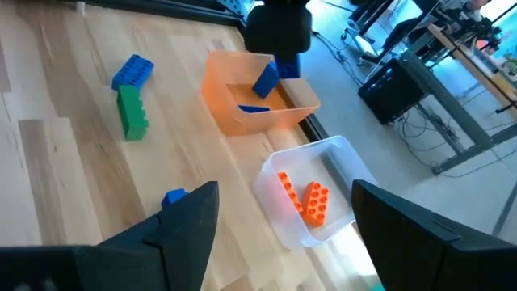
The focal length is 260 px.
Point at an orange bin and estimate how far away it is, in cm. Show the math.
Pixel: (234, 68)
Edge pixels: (202, 93), (314, 93)
Apparent size = 314 - 202 = 112 px
Physical size ≈ 20.1 cm
Depth = focal length · physical size / apparent size = 260 · 20.1 / 112 = 46.7 cm
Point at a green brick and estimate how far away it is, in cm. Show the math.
Pixel: (130, 104)
Edge pixels: (125, 86), (138, 139)
Apparent size = √((138 - 125)² + (139 - 86)²) = 55 px
Physical size ≈ 7.0 cm
Depth = focal length · physical size / apparent size = 260 · 7.0 / 55 = 33.1 cm
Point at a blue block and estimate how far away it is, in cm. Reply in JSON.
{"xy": [133, 75], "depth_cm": 35.7}
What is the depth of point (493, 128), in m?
2.897
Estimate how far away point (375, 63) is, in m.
3.535
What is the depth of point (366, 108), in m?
2.796
